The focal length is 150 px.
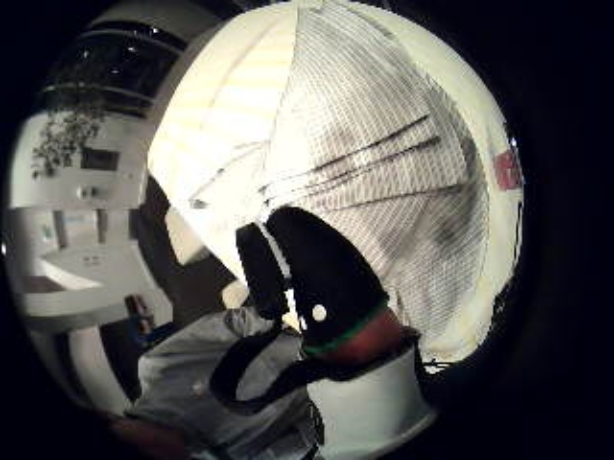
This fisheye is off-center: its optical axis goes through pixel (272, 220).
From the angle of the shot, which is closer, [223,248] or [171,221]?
[223,248]

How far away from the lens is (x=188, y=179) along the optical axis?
31.8cm

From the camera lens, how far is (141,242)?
2238 millimetres

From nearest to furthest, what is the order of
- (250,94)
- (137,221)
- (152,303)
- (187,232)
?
1. (250,94)
2. (187,232)
3. (152,303)
4. (137,221)

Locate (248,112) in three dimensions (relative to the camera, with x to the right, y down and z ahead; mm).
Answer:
(-43, -194, 227)

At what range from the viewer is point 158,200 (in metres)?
1.826

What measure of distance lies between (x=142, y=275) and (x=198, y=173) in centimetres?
295.2

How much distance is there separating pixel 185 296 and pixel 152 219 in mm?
1295

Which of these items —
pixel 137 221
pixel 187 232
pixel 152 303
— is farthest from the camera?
pixel 137 221

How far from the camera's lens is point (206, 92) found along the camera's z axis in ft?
0.977

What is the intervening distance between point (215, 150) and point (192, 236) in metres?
0.726

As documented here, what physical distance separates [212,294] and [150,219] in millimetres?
1679

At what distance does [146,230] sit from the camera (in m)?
2.047

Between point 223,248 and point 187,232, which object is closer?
point 223,248

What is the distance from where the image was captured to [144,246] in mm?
2139

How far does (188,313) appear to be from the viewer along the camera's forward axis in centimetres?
157.1

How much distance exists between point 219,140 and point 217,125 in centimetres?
4.3

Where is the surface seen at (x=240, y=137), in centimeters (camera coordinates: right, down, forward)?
(-5.5, -14.6, 23.6)

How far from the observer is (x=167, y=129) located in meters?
0.409

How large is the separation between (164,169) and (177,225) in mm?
645

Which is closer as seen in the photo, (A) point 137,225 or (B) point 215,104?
(B) point 215,104

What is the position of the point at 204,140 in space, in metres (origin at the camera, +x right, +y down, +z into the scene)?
(-0.152, -0.177, 0.289)

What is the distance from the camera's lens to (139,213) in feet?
7.287
